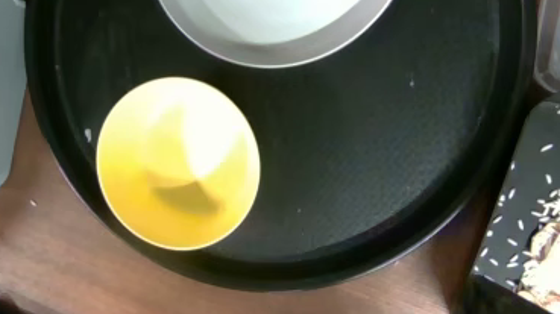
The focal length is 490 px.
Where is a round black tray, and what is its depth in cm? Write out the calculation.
Location: (383, 120)
Edges: (28, 68), (530, 68)
Size in the image = 530 - 28 = 502 px
True size: about 36.4 cm
Distance = focal length * true size / size in the image = 490 * 36.4 / 502 = 35.5 cm
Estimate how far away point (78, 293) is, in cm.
43.5
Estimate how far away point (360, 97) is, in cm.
35.0
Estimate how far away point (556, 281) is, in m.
0.321
